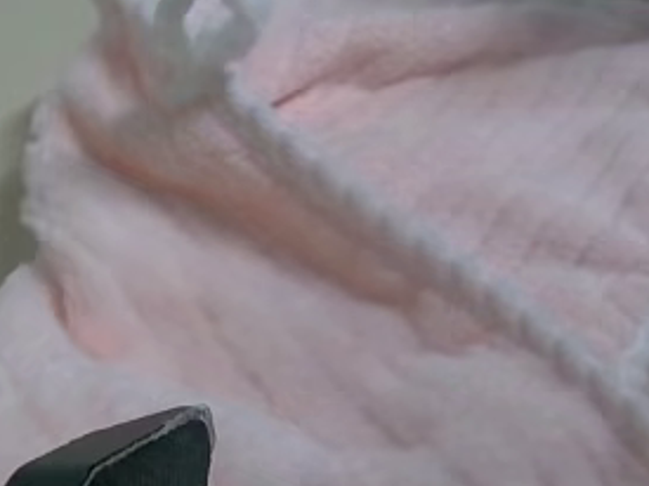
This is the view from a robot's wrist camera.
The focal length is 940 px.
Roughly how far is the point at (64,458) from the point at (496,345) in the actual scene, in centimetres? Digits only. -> 13.7
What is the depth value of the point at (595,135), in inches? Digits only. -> 11.0
